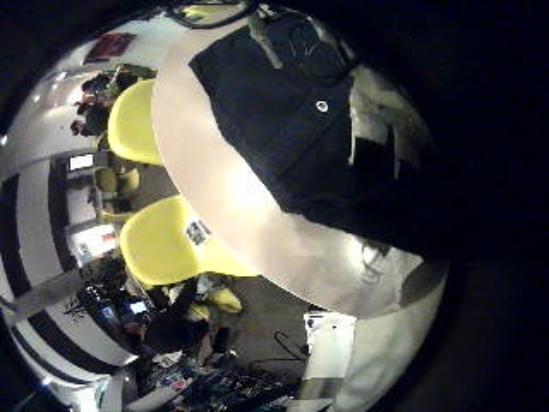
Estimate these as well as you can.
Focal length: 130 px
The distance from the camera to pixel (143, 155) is 13.5 in.
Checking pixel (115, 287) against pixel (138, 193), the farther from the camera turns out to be pixel (115, 287).
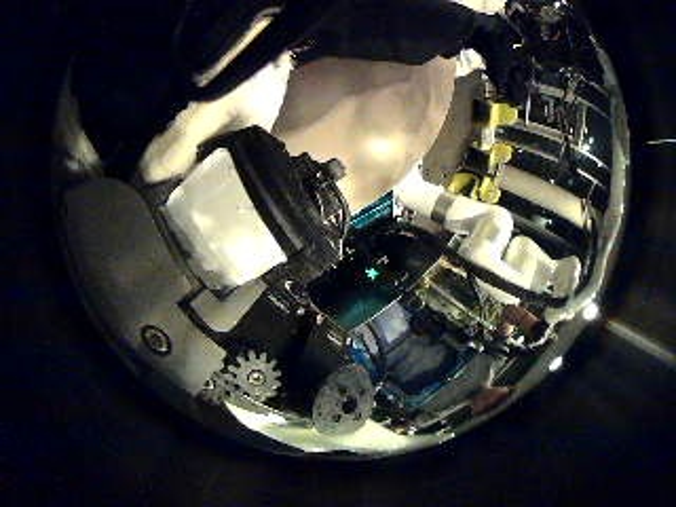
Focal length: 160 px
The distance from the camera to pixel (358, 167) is 11.1 in.
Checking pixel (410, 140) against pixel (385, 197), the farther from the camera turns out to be pixel (385, 197).
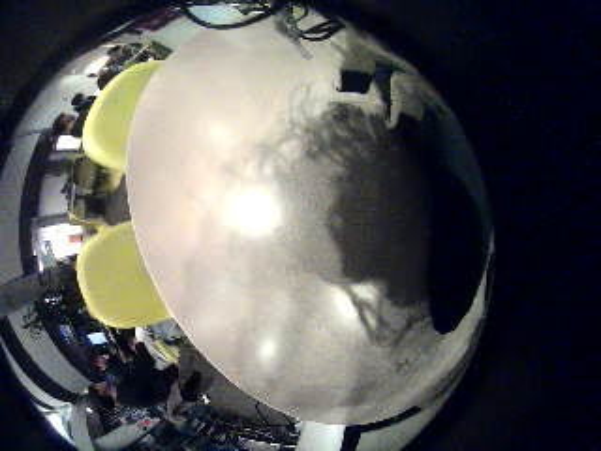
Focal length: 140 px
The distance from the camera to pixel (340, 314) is 2.4 in.
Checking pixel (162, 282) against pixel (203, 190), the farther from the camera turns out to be pixel (162, 282).
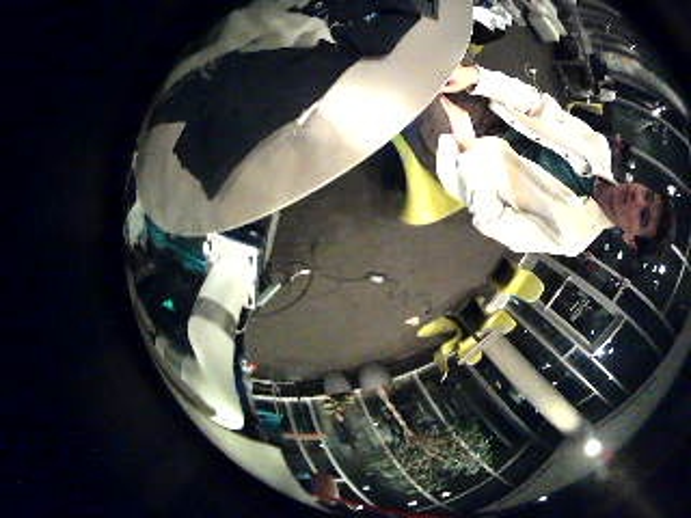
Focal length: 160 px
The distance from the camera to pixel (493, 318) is 95.2 in.
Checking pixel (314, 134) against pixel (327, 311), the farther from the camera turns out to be pixel (327, 311).
